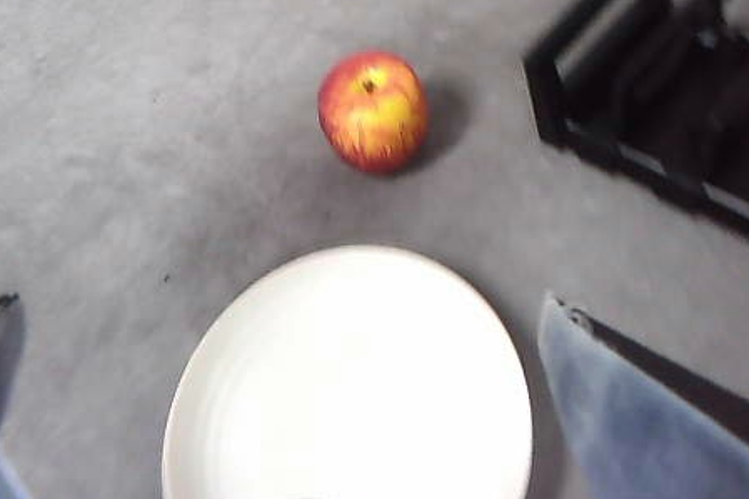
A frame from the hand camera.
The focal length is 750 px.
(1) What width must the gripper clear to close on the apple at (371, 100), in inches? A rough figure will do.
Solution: ~3 inches
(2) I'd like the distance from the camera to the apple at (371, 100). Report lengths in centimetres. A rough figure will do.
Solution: ~46 centimetres
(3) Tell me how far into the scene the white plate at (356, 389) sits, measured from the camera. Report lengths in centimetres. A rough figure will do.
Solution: ~43 centimetres
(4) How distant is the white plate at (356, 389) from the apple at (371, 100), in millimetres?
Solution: ~172 millimetres
